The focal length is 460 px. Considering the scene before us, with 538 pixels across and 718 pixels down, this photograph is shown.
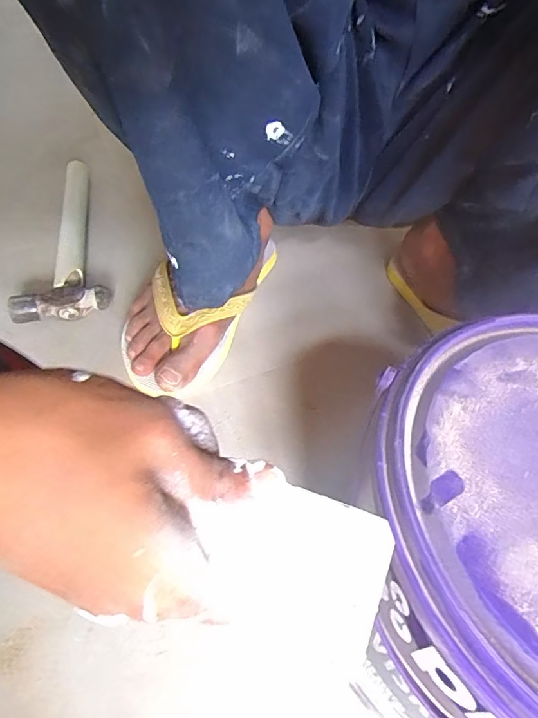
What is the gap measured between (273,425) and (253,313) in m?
0.131

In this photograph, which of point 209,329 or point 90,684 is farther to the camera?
point 209,329

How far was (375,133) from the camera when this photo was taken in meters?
0.336

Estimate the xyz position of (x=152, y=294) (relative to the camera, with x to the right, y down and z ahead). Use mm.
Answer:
(-109, -60, 424)

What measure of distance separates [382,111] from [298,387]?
0.753 ft

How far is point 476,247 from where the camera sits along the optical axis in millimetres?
350

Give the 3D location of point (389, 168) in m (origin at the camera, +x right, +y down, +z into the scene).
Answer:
(0.094, -0.149, 0.358)

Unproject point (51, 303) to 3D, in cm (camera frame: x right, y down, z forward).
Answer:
(-20.4, -5.2, 42.7)

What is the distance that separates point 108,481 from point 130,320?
1.030ft

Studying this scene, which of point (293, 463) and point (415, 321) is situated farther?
point (415, 321)

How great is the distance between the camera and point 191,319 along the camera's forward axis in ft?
1.311

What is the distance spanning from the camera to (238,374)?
428 millimetres

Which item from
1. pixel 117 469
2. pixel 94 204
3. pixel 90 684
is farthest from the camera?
pixel 94 204

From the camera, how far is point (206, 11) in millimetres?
149

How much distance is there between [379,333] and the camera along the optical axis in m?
0.466

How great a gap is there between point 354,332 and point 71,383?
0.370 m

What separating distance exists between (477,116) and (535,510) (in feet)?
0.737

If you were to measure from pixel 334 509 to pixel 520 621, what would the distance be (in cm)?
6.4

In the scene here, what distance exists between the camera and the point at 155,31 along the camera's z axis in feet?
0.478

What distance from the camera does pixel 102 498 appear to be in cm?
12.0

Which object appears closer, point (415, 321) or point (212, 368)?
point (212, 368)

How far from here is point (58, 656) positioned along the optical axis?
0.287m

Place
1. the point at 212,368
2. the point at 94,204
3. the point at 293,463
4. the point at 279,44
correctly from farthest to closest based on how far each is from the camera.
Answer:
the point at 94,204 → the point at 212,368 → the point at 293,463 → the point at 279,44
